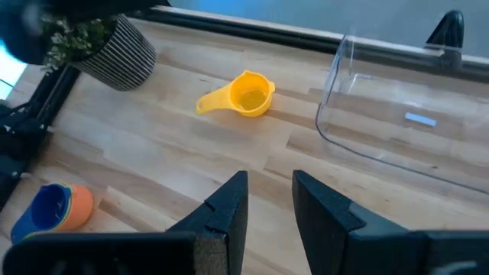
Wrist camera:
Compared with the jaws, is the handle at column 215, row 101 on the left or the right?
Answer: I'm going with left.
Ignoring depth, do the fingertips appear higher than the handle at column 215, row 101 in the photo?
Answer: No.
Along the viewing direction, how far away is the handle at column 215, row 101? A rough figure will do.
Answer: 17 in.
